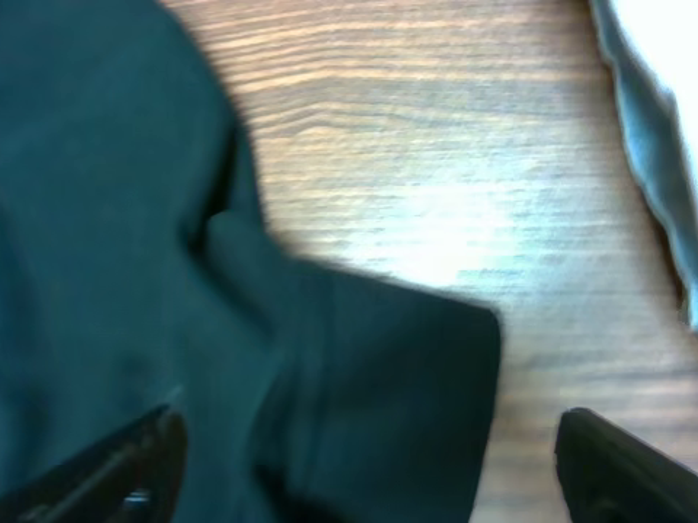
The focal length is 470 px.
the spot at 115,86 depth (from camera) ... 206 millimeters.
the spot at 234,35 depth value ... 196 millimeters.
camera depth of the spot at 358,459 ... 158 millimeters.
